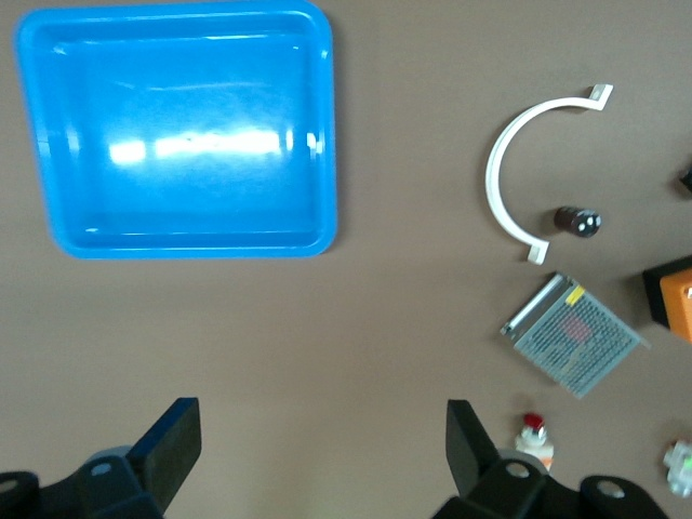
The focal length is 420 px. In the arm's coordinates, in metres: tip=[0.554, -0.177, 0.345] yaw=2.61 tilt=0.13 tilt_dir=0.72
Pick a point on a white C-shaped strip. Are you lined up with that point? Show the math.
White C-shaped strip: pixel (599, 96)
Where the gripper would land: (352, 256)
Error right in the image ~ 0.259 m
Error up in the image ~ 0.171 m
Image right, in the arm's axes = (cos(yaw), sin(yaw)) = (cos(2.61), sin(2.61)) = (-0.862, 0.507)
Image up, in the arm's axes = (-sin(yaw), cos(yaw)) = (-0.507, -0.862)
Move = error right * image right + error up * image up = 0.259 * (-0.862, 0.507) + 0.171 * (-0.507, -0.862) = (-0.310, -0.016) m
New position = tip + move = (0.554, -0.177) + (-0.310, -0.016) = (0.244, -0.193) m
Length of the move = sqrt((-0.310)**2 + (-0.016)**2) = 0.310 m
Lined up (within 0.02 m)? 0.310 >= 0.02, so no
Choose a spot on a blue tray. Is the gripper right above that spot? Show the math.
Blue tray: pixel (181, 118)
Where the gripper would land: (352, 256)
Error right in the image ~ -0.191 m
Error up in the image ~ 0.163 m
Image right, in the arm's axes = (cos(yaw), sin(yaw)) = (cos(2.61), sin(2.61)) = (-0.862, 0.507)
Image up, in the arm's axes = (-sin(yaw), cos(yaw)) = (-0.507, -0.862)
Move = error right * image right + error up * image up = -0.191 * (-0.862, 0.507) + 0.163 * (-0.507, -0.862) = (0.082, -0.237) m
New position = tip + move = (0.554, -0.177) + (0.082, -0.237) = (0.636, -0.414) m
Length of the move = sqrt(0.082**2 + (-0.237)**2) = 0.251 m
Lined up (within 0.02 m)? 0.251 >= 0.02, so no
